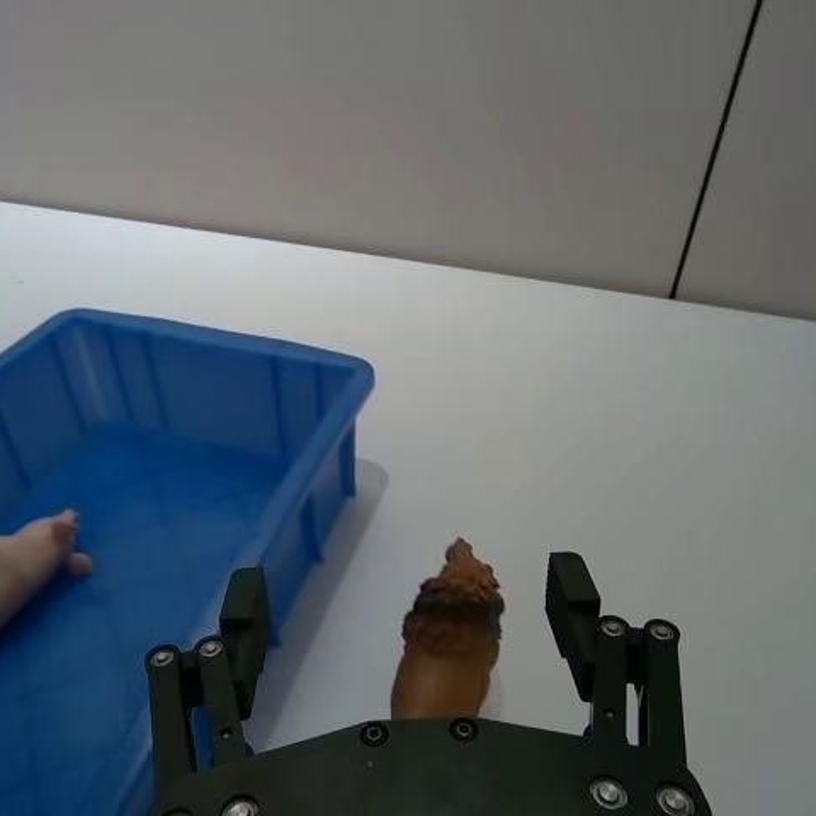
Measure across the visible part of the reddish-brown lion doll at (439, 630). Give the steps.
Actual size ≈ 3.3 cm
Endpoints: (402, 624), (500, 640)
Apparent size = √((500 − 402)² + (640 − 624)²) = 99 px
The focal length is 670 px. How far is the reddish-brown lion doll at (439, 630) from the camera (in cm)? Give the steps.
Depth = focal length × actual size ÷ apparent size = 670 × 3.3 ÷ 99 = 22.3 cm
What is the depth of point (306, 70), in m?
0.504
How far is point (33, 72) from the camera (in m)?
0.560
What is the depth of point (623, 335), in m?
0.477
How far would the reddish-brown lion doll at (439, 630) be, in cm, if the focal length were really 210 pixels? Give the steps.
Depth = focal length × actual size ÷ apparent size = 210 × 3.3 ÷ 99 = 7.0 cm
